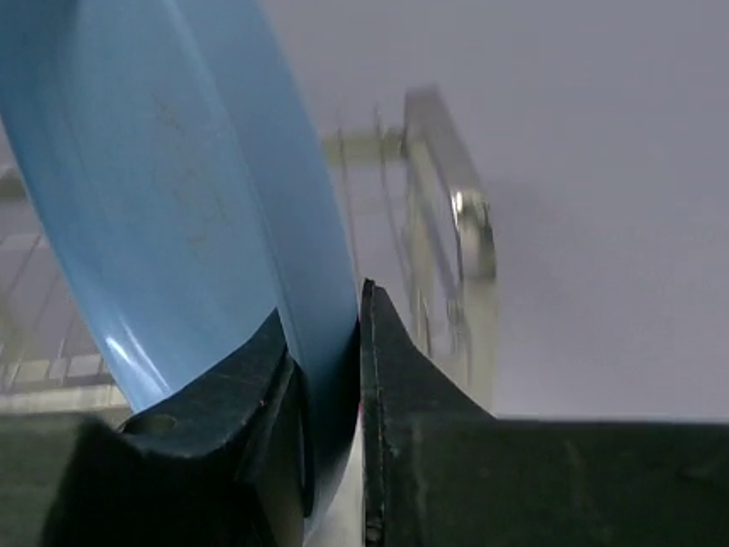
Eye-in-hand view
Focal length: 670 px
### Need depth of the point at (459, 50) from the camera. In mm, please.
521 millimetres

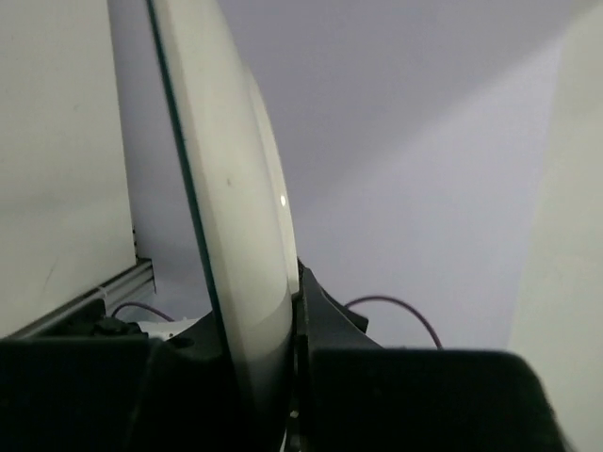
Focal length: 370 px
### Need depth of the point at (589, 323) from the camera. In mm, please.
851 millimetres

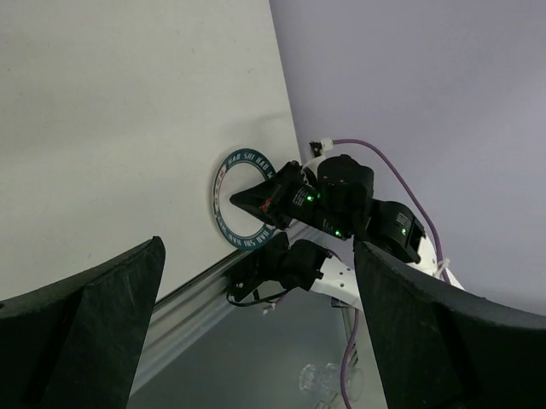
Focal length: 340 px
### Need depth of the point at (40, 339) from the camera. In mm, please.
71 millimetres

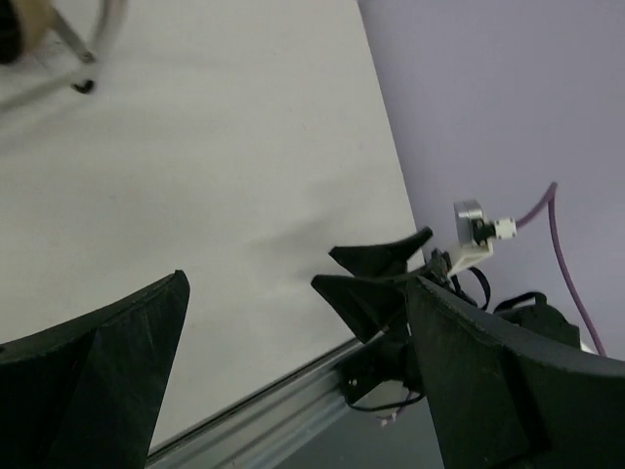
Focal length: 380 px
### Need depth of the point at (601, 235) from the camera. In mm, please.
656 millimetres

